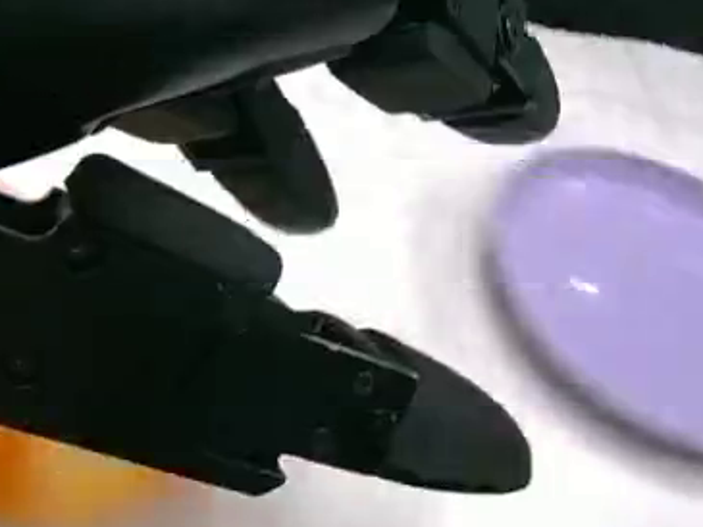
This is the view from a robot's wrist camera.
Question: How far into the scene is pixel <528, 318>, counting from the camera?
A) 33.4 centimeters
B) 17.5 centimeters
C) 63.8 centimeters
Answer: A

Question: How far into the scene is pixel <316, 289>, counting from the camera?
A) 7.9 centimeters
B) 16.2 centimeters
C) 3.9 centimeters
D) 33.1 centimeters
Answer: D

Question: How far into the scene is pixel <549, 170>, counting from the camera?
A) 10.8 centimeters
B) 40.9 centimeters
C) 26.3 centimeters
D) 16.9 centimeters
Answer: B

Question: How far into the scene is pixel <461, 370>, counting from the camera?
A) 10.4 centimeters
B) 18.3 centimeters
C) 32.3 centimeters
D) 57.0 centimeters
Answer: C

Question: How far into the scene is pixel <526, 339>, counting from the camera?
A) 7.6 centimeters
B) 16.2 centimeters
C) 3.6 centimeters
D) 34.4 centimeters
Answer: D

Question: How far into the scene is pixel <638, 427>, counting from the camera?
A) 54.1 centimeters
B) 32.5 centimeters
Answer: B

